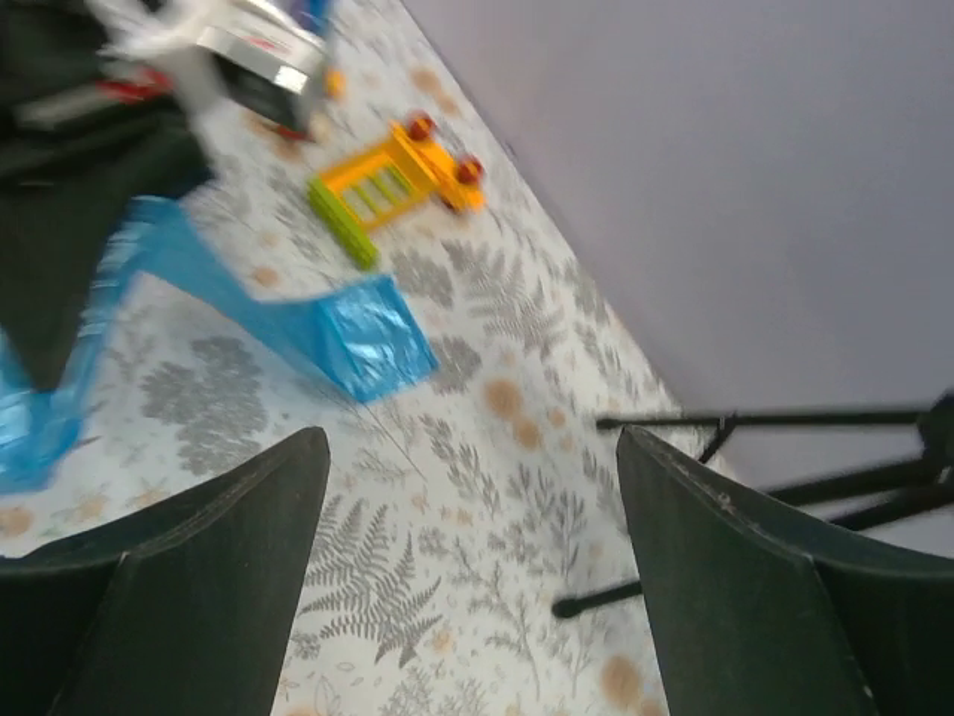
<question>What side-to-side motion aligns the claw with the tripod?</question>
<answer>right by 225 mm</answer>
<question>If the gripper moves 100 mm in the direction it points, is it still short of the tripod, or not?</question>
<answer>no</answer>
